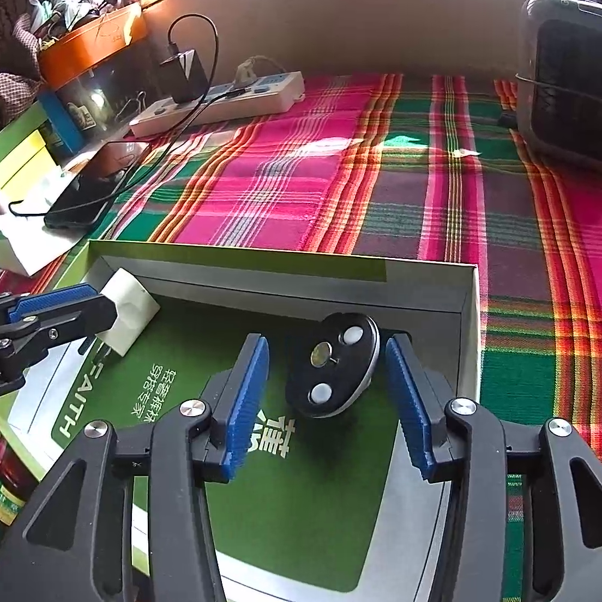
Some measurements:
<question>If a sheet were pulled sideways across the picture so it covered the charger before the round black disc, which side would it come from, left or right?
a: left b: right</question>
<answer>a</answer>
<question>If you scanned the image starting at its left edge, which would you reach last, the round black disc or the charger?
a: the round black disc b: the charger</question>
<answer>a</answer>
